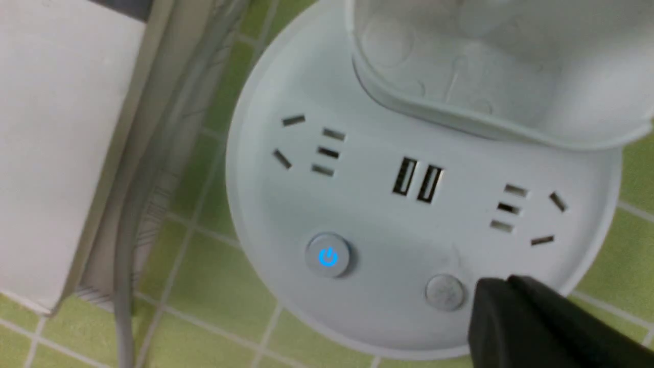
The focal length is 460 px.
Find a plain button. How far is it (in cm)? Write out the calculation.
Location: (444, 292)
Edge pixels: (426, 286), (465, 299)
Span in pixels = sqrt((465 - 426)^2 + (299 - 286)^2) = 41 px
Physical span: about 1.4 cm
Depth = focal length * physical span / span in pixels = 460 * 1.4 / 41 = 15.7 cm
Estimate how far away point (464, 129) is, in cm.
14.6
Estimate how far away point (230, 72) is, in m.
0.183
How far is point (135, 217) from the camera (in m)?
0.183
